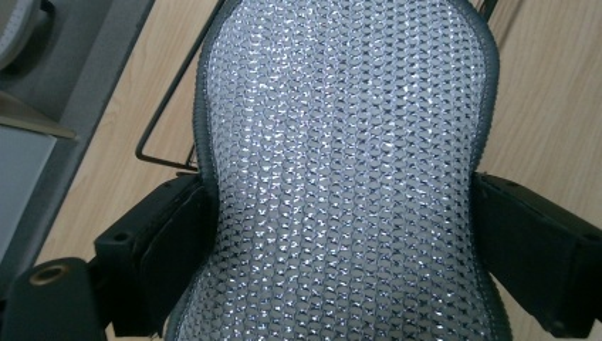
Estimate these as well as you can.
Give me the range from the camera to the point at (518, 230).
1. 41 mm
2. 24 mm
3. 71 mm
3
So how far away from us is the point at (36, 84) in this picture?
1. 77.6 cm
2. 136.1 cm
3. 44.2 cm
2
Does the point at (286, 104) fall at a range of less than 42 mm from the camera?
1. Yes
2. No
2
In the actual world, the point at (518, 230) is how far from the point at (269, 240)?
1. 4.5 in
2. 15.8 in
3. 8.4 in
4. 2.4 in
4
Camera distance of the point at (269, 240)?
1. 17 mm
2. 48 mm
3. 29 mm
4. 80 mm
4
